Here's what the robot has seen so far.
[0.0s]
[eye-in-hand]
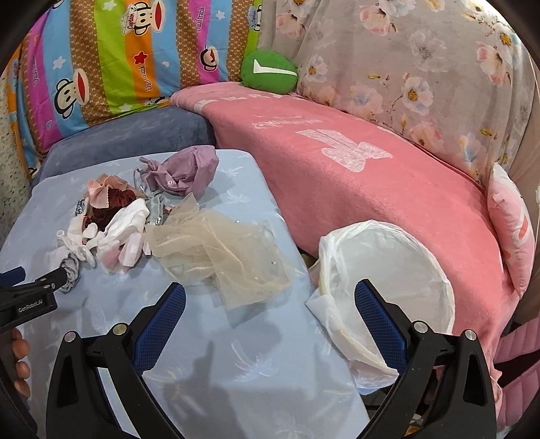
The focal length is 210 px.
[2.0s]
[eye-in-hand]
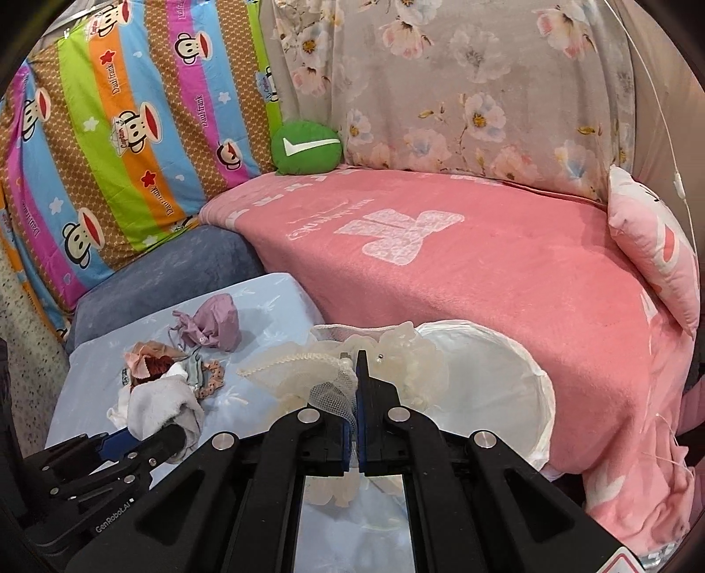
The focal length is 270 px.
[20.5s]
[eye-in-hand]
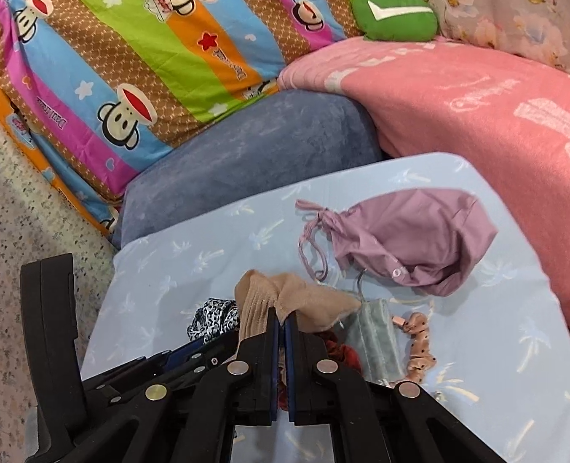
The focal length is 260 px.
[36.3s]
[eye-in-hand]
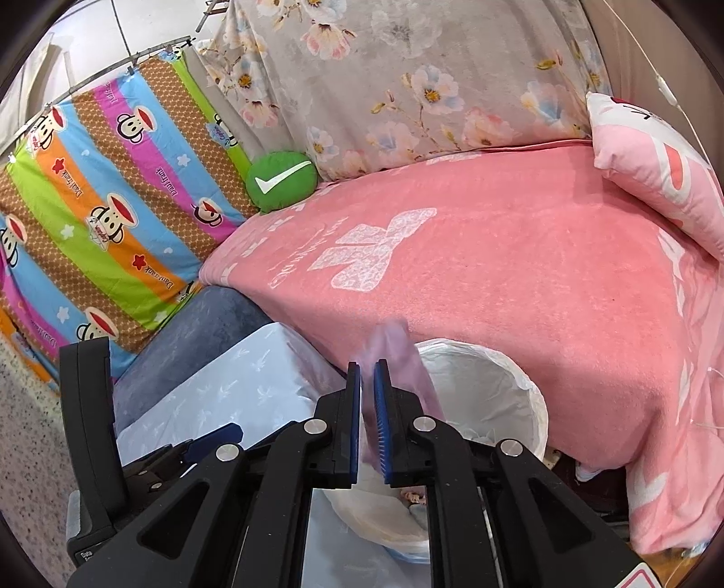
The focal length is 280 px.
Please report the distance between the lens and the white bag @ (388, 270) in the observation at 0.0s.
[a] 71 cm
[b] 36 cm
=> [b]
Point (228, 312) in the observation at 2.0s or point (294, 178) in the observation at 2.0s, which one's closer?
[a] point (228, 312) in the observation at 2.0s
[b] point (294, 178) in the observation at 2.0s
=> [a]
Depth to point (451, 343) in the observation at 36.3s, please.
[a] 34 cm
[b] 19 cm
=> [a]
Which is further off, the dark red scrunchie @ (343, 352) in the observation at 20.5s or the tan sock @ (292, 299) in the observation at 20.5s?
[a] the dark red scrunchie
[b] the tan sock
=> [a]
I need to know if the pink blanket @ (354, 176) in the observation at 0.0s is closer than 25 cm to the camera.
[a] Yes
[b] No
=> [b]
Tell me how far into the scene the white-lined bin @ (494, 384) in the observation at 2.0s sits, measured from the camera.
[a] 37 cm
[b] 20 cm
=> [a]
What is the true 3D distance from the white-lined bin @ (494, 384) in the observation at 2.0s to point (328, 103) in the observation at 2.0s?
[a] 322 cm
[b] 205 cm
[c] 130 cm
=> [c]
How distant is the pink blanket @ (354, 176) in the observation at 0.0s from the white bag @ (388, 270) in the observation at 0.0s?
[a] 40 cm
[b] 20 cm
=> [b]
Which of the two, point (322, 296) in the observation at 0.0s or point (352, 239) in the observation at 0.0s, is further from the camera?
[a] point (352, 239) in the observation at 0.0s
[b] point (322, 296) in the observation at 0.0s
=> [a]
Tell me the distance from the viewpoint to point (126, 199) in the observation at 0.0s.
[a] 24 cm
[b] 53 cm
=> [a]
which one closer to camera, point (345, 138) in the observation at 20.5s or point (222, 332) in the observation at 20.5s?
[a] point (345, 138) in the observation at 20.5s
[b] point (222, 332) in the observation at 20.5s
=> [b]
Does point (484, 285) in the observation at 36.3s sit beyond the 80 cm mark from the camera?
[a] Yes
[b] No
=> [b]
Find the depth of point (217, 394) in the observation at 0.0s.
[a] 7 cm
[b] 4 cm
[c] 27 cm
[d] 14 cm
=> [d]
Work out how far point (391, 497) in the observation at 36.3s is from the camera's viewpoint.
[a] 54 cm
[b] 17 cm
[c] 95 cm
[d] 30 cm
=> [d]
